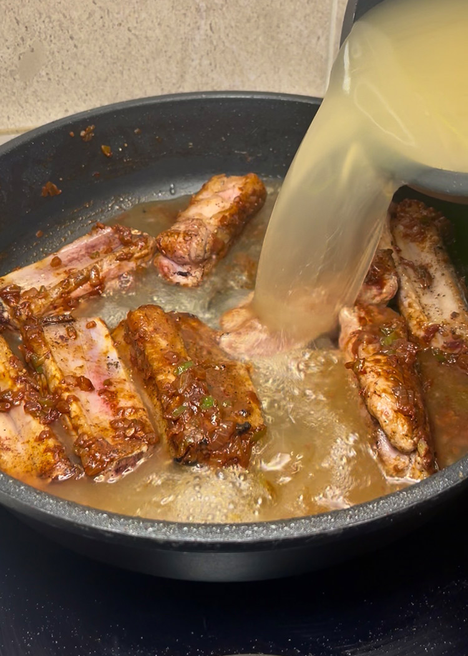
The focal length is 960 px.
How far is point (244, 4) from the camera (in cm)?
54.5
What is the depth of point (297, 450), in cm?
42.3
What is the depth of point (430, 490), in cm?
34.1
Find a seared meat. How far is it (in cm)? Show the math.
Pixel: (389, 386)
Edges: (363, 306), (418, 478)
Apparent size = √((418 - 363)² + (478 - 306)²) = 181 px
Physical size ≈ 8.0 cm
Distance = focal length · physical size / apparent size = 960 · 8.0 / 181 = 42.4 cm
